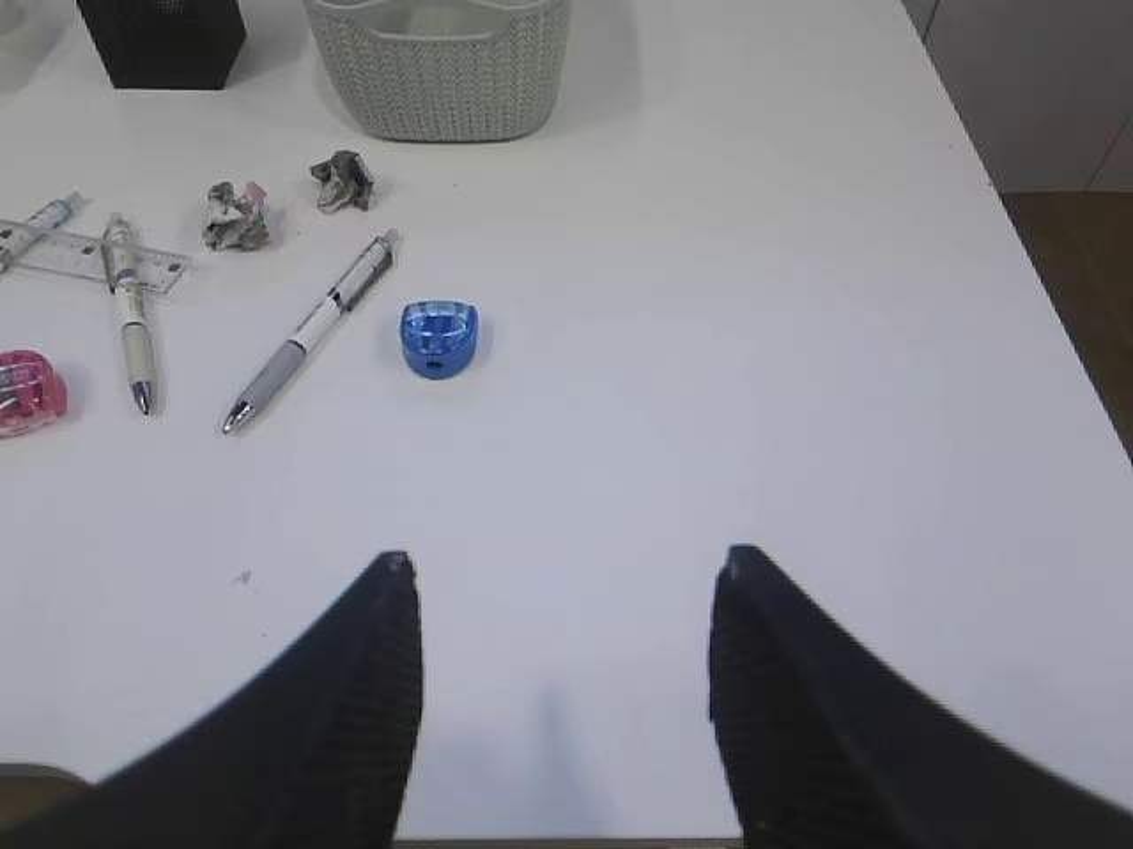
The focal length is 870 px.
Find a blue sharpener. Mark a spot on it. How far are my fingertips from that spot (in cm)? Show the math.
Where the fingertips would meet: pixel (560, 572), depth ~ 12.1 cm
Blue sharpener: pixel (438, 338), depth ~ 41.5 cm
Forward = object depth - fingertip depth = 41.5 - 12.1 = 29.4 cm
Right of the fingertips ~ -6.2 cm
Down from the fingertips ~ -5.0 cm
Total distance = sqrt(forward**2 + right**2 + down**2) = sqrt(29.4**2 + (-6.2)**2 + (-5.0)**2) = 30.5 cm
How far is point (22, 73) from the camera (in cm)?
58.4
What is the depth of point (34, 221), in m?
0.480
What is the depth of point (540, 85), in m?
0.515
